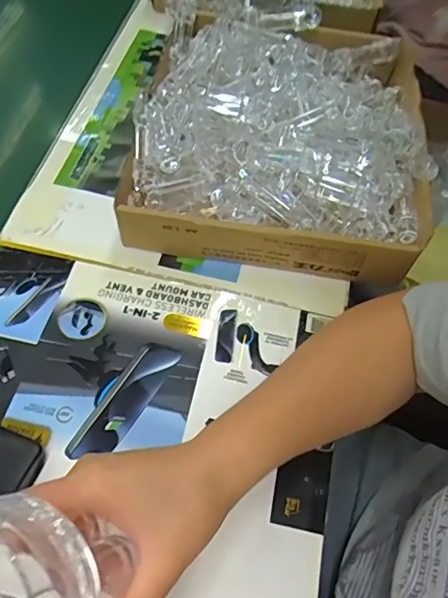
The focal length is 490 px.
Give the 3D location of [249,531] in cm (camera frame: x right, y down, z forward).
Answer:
(1.9, 16.7, 35.5)

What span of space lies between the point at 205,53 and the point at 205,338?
1.050 ft

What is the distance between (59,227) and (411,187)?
13.62 inches

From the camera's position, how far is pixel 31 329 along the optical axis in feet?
1.40

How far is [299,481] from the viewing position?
0.38 meters

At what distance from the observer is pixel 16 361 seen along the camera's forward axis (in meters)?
0.41

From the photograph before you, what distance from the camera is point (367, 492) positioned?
49.7cm

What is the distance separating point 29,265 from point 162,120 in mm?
187

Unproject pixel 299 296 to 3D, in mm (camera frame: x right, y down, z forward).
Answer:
(71, -3, 460)

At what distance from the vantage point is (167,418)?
39.4 cm

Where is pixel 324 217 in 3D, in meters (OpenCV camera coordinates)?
(0.090, -0.072, 0.436)

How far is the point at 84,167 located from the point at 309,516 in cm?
40.5

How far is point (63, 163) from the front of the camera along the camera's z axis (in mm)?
526

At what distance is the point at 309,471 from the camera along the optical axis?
379 millimetres

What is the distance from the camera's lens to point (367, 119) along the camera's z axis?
0.47m

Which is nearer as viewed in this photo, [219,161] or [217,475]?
[217,475]

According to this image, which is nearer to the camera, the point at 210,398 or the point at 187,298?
the point at 210,398

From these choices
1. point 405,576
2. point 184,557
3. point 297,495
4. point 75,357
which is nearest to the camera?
point 184,557

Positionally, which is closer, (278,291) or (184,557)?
(184,557)

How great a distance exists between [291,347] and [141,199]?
0.19 metres

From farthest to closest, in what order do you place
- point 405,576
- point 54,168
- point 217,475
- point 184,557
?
point 54,168 → point 405,576 → point 217,475 → point 184,557

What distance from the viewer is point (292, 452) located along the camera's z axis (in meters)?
0.32

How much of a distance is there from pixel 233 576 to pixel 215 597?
1.8 cm
